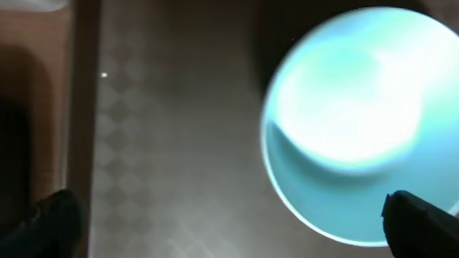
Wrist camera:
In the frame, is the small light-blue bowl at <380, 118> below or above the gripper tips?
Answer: In the frame, the small light-blue bowl at <380, 118> is above the gripper tips.
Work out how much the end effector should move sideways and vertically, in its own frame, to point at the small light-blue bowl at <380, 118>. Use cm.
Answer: In the gripper's own frame, pointing the fingers straight at the small light-blue bowl at <380, 118> calls for a shift of 9.5 centimeters right and 3.4 centimeters down.
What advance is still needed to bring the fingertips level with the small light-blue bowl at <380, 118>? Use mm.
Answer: 109 millimeters forward.
